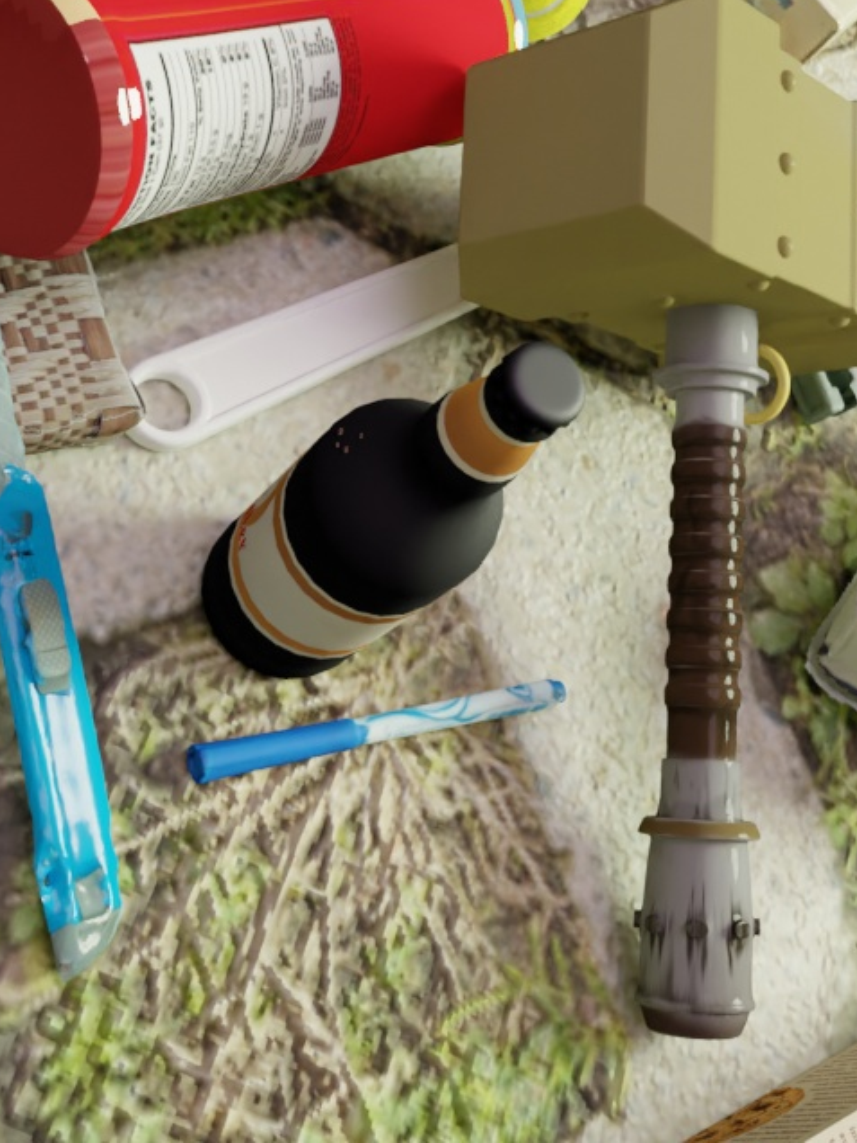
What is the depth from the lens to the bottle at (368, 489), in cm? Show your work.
Edge pixels: (237, 660), (561, 349)
Real size parallel to the image plane ≈ 13.1 cm
Size in pixels = √((561 − 237)² + (660 − 349)²) = 449 px
Focal length ≈ 1650 px
Distance from the camera = focal length × real size ÷ size in pixels = 1650 × 13.1 ÷ 449 = 48.1 cm
